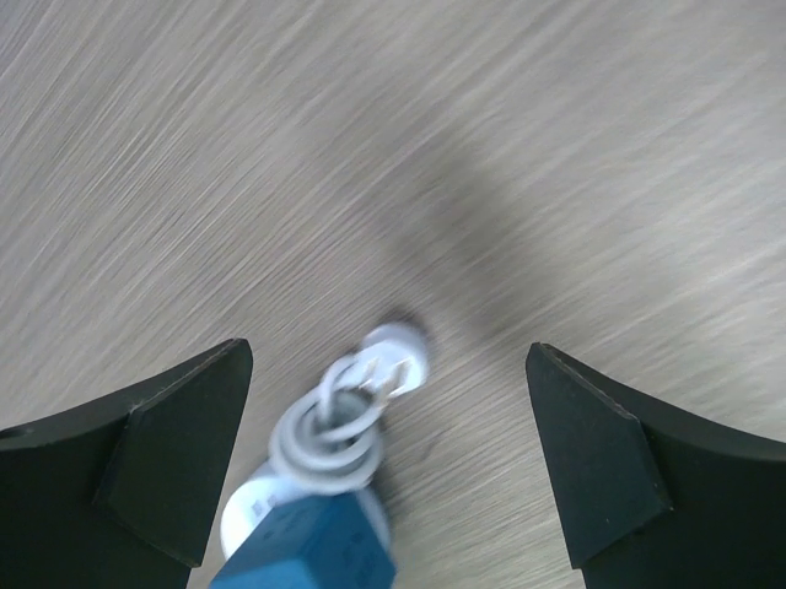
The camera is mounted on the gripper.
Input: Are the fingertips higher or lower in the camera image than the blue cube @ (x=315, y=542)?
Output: higher
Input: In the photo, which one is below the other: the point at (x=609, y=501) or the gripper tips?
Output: the point at (x=609, y=501)
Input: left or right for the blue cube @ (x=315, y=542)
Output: left
